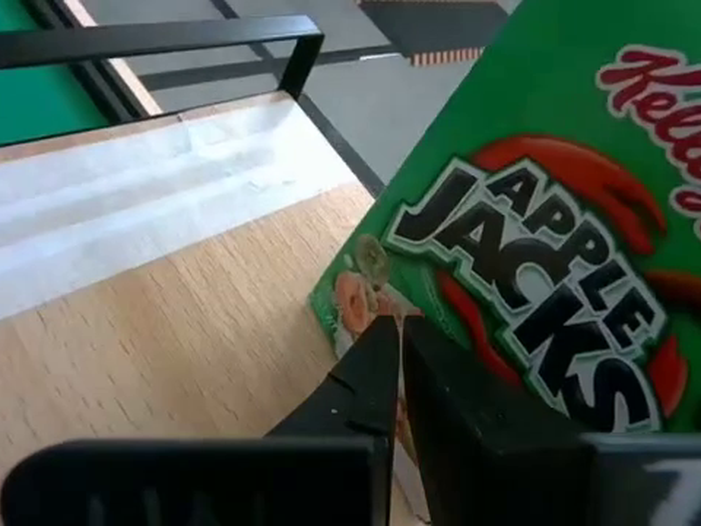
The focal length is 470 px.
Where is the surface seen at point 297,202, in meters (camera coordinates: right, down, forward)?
(-0.018, -0.021, 0.166)

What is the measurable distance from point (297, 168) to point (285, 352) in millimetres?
72

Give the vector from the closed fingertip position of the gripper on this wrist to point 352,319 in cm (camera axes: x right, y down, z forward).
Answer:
(-1.3, -0.2, 2.2)

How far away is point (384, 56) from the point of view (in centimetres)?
231.7

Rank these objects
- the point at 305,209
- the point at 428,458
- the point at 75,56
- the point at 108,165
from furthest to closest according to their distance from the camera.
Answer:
the point at 305,209 → the point at 108,165 → the point at 75,56 → the point at 428,458

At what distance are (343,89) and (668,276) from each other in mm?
2073

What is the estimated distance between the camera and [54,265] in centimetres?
12.1

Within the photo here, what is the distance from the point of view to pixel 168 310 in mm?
127

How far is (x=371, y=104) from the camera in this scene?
6.679 ft

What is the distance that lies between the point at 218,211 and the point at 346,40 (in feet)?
7.696

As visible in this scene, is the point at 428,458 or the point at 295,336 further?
the point at 295,336

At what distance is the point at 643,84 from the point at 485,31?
346.3 centimetres

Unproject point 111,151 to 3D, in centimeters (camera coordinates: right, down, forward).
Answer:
(-7.2, -3.4, 14.5)

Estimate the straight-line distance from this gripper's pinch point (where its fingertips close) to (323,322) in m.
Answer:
0.040

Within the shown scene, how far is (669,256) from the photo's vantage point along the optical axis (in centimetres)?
7.4

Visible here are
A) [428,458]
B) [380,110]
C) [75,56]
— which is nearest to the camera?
[428,458]

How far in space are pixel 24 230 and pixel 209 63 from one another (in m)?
1.851

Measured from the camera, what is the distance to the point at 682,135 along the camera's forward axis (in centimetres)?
7.1

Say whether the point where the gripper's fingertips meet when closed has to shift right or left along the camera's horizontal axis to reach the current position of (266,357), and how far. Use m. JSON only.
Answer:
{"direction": "left", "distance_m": 0.037}

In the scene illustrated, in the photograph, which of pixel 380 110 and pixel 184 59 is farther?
pixel 380 110

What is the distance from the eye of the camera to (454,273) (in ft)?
0.333

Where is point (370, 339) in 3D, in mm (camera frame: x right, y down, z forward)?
(4, 15, 90)

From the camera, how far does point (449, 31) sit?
9.235 ft

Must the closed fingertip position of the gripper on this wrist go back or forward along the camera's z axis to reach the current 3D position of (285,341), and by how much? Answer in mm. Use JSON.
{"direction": "forward", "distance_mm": 28}

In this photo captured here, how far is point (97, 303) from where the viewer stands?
121 millimetres

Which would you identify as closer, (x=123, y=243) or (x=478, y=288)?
(x=478, y=288)

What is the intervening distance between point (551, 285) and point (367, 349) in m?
0.036
